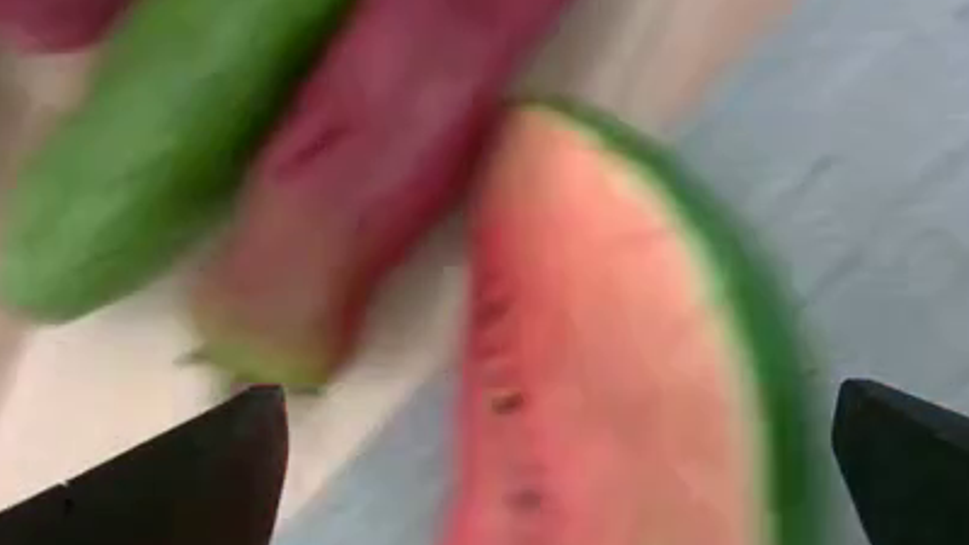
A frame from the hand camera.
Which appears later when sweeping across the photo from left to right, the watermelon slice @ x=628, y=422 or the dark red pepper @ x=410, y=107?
The watermelon slice

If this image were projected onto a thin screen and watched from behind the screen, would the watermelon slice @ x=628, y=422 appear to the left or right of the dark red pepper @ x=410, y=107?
Left

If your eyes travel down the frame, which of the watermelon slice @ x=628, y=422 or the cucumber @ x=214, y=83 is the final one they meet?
The watermelon slice

